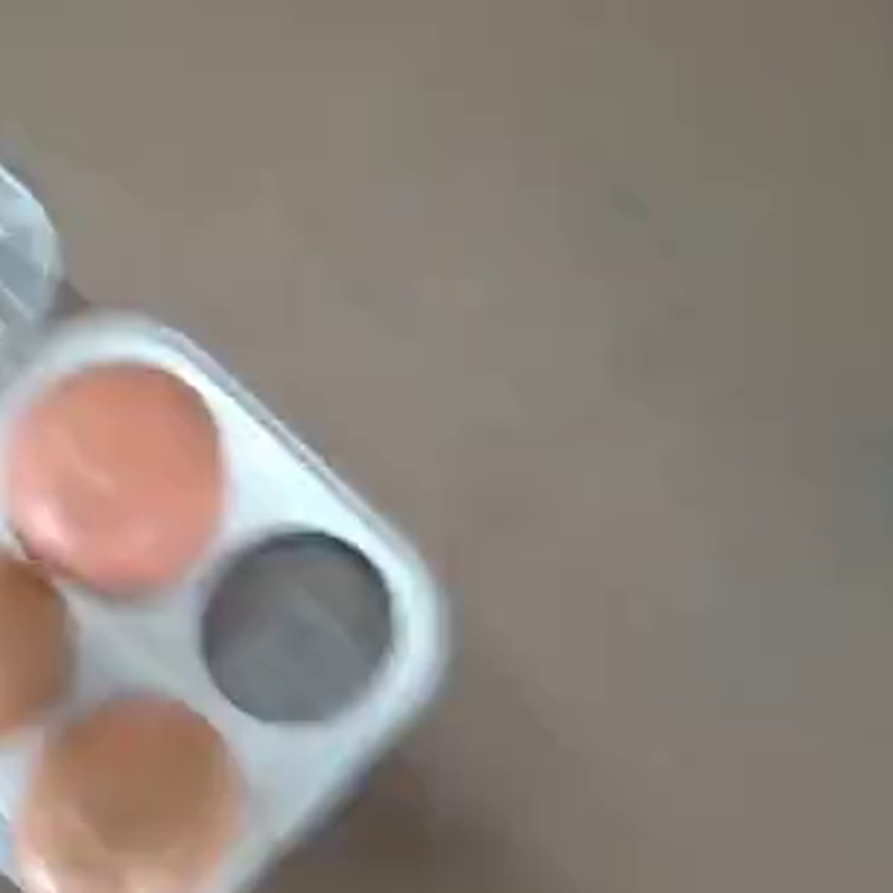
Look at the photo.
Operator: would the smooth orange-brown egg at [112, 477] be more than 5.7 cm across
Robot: No.
